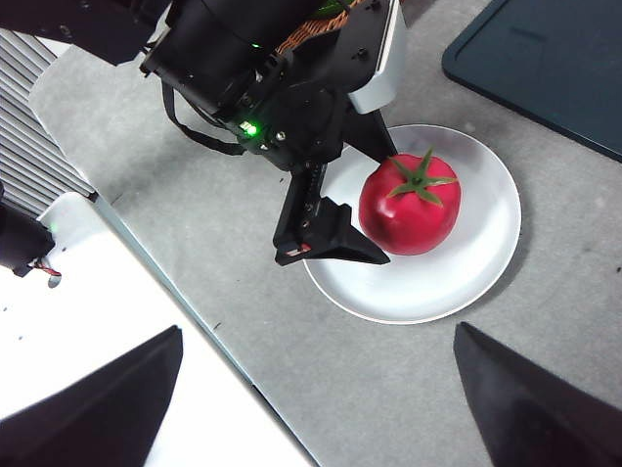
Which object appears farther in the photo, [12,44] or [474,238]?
[12,44]

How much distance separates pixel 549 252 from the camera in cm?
33.7

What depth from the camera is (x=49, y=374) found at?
0.456 meters

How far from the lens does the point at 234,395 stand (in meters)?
0.378

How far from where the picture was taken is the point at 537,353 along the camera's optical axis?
0.312 meters

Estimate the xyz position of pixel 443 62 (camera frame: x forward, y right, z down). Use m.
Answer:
(0.437, 0.132, -0.170)

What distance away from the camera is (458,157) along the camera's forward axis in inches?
15.30

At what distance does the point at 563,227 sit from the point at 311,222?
0.679 ft

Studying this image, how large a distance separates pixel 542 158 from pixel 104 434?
0.381 m

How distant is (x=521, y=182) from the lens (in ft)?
1.201

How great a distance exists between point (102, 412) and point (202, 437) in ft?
1.053

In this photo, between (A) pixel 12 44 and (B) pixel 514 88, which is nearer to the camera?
(B) pixel 514 88

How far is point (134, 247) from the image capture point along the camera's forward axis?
1.628ft

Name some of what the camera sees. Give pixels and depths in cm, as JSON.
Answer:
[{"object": "tomato", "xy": [409, 207], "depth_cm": 30.3}, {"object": "plate", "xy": [437, 287], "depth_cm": 35.3}]

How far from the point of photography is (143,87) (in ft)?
1.977

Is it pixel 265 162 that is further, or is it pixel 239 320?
pixel 265 162

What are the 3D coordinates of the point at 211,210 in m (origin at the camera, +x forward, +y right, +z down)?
(0.472, -0.106, -0.025)

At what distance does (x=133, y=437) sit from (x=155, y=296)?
0.372 meters
